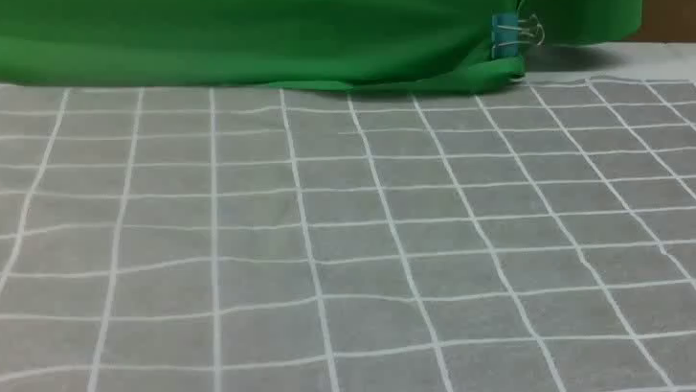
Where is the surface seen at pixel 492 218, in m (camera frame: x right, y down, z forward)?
(0.075, 0.011, 0.449)

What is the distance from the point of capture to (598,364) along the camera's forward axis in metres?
0.342

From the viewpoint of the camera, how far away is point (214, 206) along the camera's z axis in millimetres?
453

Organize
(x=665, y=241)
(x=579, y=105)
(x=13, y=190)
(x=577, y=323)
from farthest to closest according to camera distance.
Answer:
1. (x=579, y=105)
2. (x=13, y=190)
3. (x=665, y=241)
4. (x=577, y=323)

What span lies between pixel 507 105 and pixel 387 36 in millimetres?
101

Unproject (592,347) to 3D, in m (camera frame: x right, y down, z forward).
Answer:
(0.102, 0.063, 0.352)

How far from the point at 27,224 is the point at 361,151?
0.601ft

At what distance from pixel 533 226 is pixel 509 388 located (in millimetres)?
131

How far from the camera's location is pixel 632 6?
2.189ft

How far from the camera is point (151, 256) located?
0.409 metres

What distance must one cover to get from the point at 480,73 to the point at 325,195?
0.201 meters

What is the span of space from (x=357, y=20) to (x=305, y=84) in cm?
5.8

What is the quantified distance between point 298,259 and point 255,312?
0.046 m

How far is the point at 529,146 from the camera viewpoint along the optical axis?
52.9 cm

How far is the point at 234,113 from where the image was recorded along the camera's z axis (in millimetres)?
557

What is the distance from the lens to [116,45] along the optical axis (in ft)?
1.983

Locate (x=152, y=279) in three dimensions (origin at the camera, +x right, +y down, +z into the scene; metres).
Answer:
(-0.086, 0.037, 0.393)

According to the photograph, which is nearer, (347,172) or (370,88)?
(347,172)

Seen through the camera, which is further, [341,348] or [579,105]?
[579,105]

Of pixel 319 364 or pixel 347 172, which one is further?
pixel 347 172

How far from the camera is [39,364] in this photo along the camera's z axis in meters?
0.342

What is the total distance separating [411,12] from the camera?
24.17 inches

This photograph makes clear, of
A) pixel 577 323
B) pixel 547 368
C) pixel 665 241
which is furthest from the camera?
pixel 665 241
